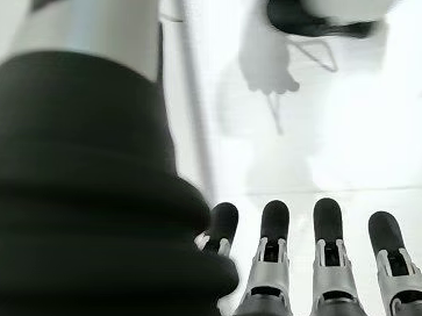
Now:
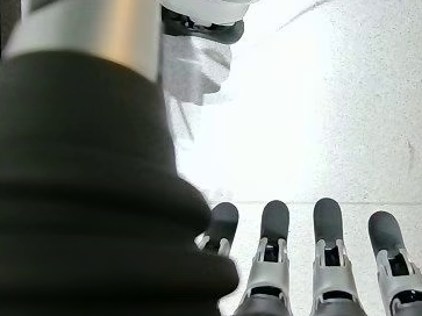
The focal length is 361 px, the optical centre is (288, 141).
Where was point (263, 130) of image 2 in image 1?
[420, 115]
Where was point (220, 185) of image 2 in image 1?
[382, 171]
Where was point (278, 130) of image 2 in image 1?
out of view
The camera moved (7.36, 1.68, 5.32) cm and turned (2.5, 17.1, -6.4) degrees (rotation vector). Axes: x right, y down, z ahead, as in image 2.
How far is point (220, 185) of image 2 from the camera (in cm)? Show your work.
Same point in image 1: (382, 171)
Lens distortion: small
Corrected for the turn = (382, 171) rotated by (-2.5, -17.1, 6.4) degrees = (268, 190)
Disparity in x = 268 - 220 = 48 px
Pixels from centre = 268 - 288 = -20 px
Depth = (focal length × move right - pixels from centre × move ahead) / disparity = (361 × 7.36 - (-20) × 5.32) / 48 = (2656.96 - (-106.4)) / 48 = 2763.36 / 48 = 57.6 cm
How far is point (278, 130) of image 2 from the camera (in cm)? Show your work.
Same point in image 1: out of view, so can't triangulate
Estimated depth ≈ 59.8 cm
